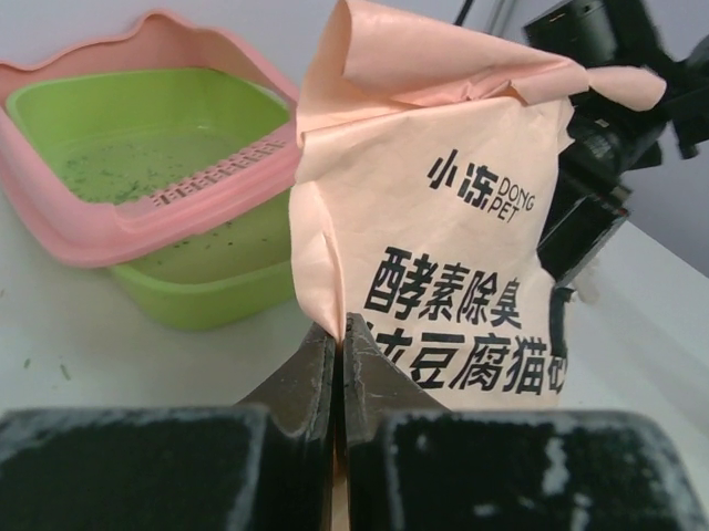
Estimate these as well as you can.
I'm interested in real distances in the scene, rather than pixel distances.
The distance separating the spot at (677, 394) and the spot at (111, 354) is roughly 54.1 cm.
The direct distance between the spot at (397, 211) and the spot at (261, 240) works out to 38.3 cm.
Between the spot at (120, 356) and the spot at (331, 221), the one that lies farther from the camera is the spot at (120, 356).
